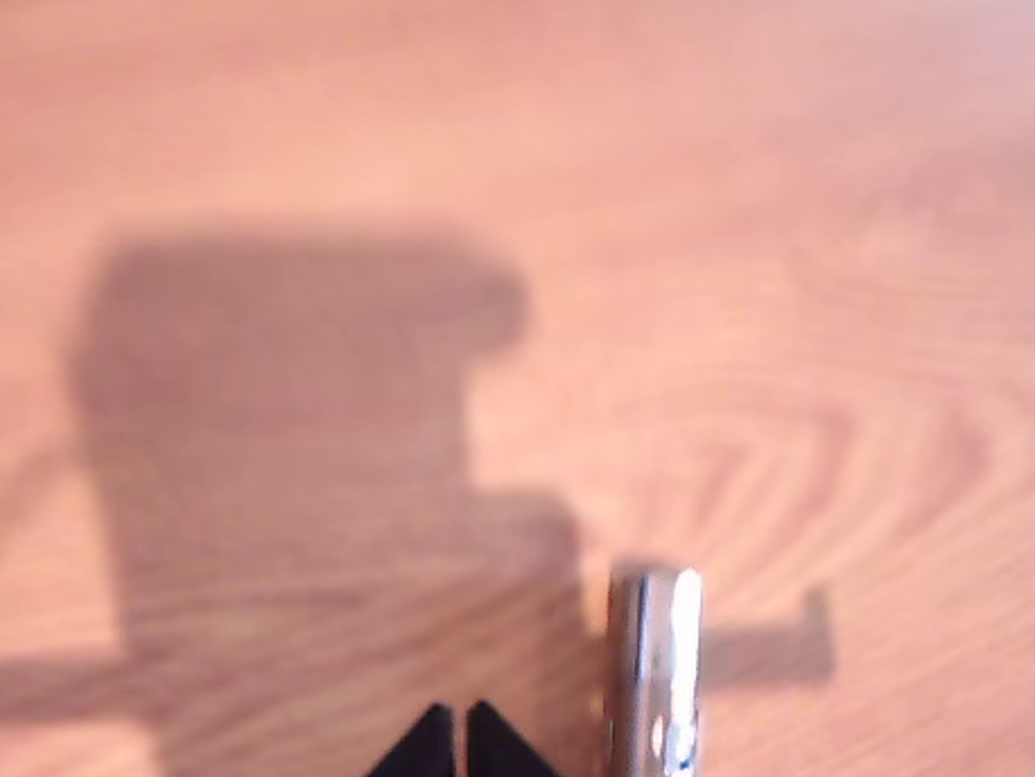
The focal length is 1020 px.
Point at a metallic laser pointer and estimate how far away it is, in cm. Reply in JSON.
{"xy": [656, 714], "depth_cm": 20.2}
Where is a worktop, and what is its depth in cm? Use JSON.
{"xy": [862, 274], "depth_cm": 23.4}
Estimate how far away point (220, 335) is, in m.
0.224
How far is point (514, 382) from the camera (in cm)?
22.6
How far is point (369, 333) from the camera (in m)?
0.226
